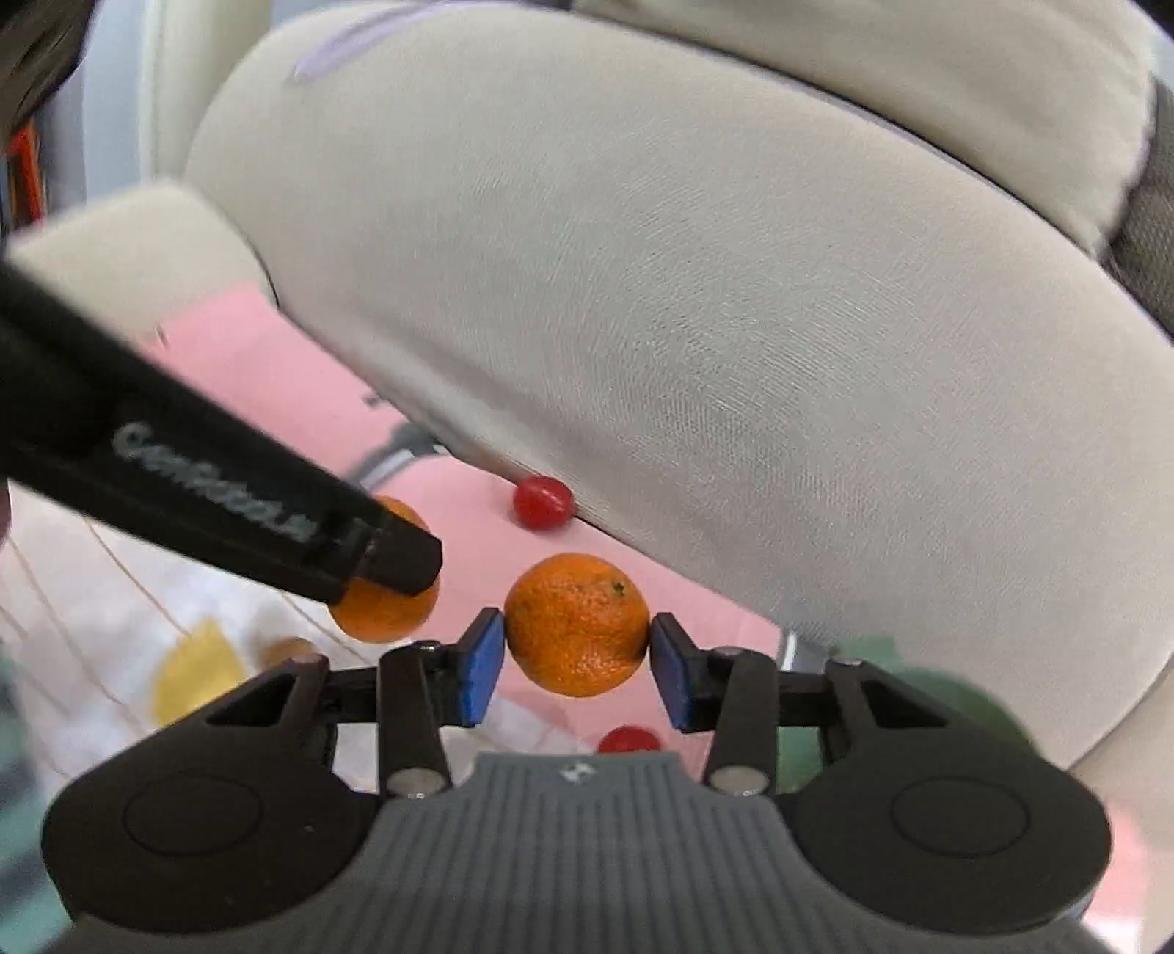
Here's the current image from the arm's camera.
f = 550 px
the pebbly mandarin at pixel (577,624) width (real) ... 3.6cm
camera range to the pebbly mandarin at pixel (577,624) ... 13.1cm
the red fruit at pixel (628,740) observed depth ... 21.2cm
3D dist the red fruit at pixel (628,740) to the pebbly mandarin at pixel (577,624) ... 10.8cm
